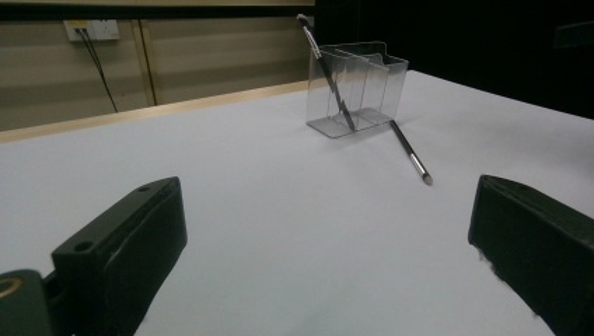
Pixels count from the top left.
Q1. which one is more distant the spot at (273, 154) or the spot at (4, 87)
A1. spot at (4, 87)

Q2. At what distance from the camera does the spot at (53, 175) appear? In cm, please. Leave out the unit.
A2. 28

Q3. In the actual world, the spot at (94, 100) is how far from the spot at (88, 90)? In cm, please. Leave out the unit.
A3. 5

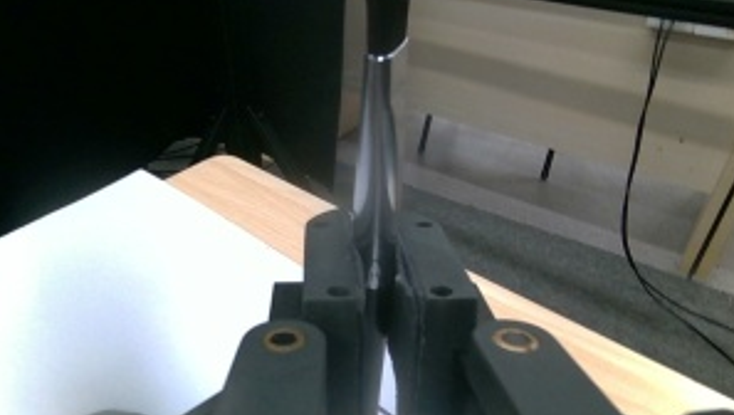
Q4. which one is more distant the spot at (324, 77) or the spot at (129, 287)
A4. spot at (324, 77)

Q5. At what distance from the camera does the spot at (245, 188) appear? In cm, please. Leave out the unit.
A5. 54

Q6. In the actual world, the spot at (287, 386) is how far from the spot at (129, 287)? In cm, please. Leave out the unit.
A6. 38

